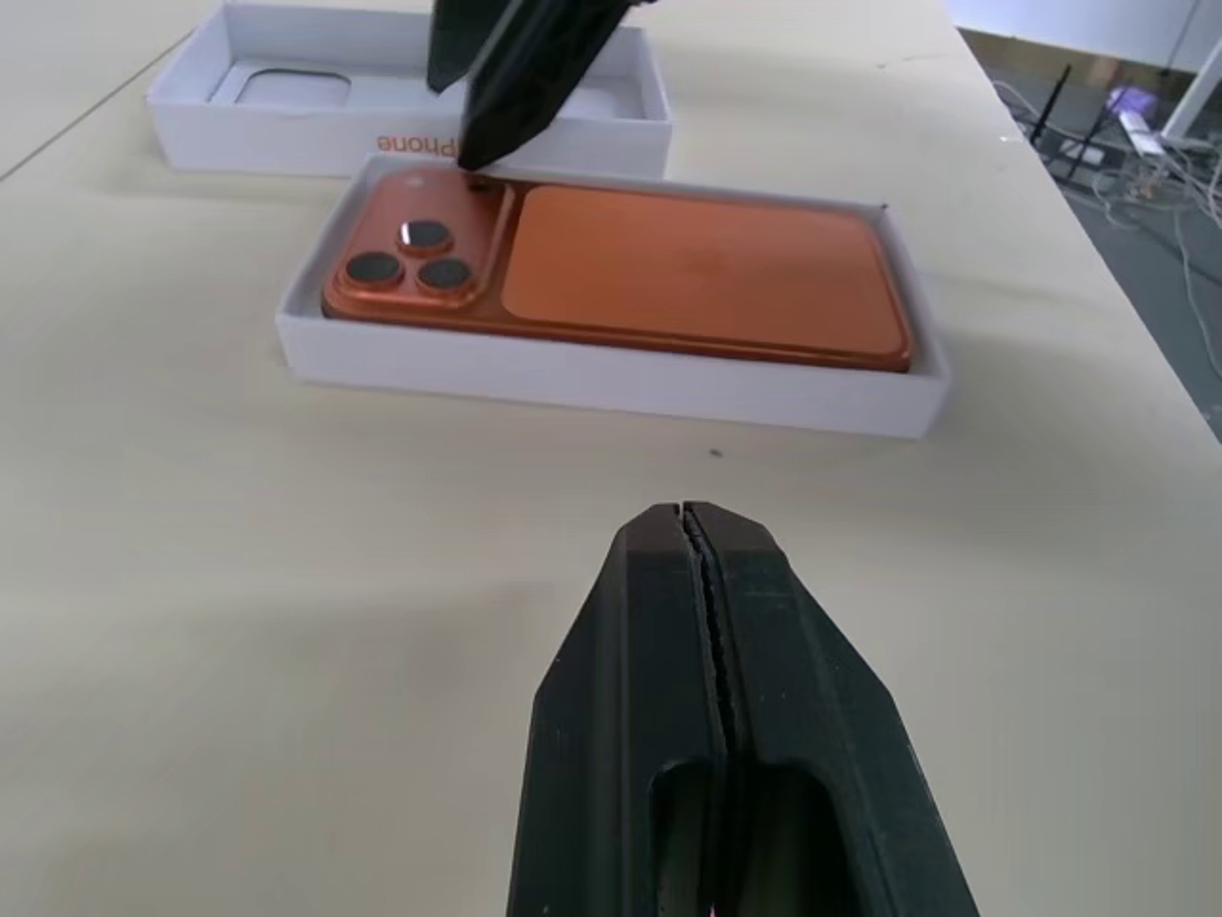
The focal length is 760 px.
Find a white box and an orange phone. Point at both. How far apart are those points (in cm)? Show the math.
White box: at (294, 90), depth ≈ 29.1 cm
Orange phone: at (451, 249), depth ≈ 19.3 cm
Difference across the image ≈ 12.3 cm
Depth difference = 29.1 - 19.3 = 9.8 cm
Straight-line distance = √(difference across the image² + depth difference²) = √(12.3² + 9.8²) = 15.7 cm
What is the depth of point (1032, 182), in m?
0.307
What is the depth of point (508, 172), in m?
0.221
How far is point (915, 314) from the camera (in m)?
0.203
